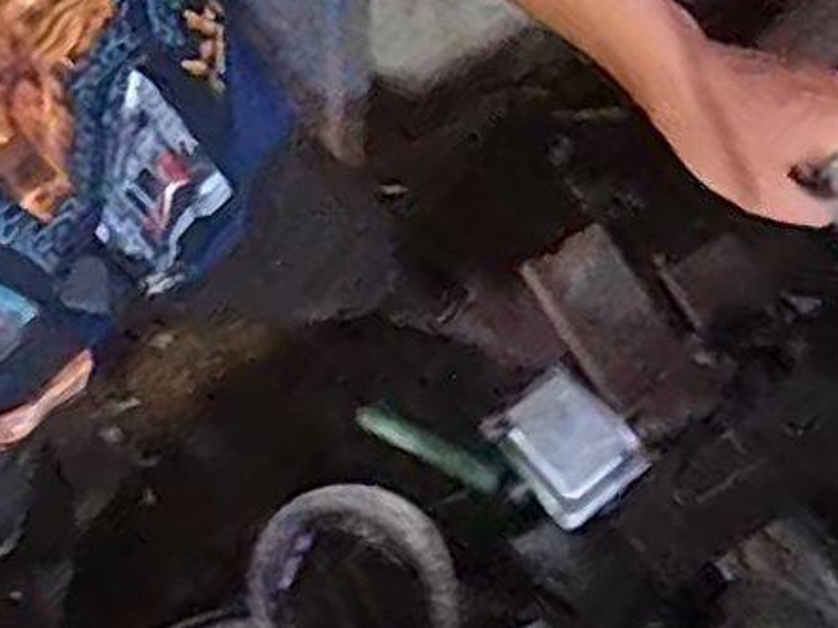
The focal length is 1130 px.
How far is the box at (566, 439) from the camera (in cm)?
73.5
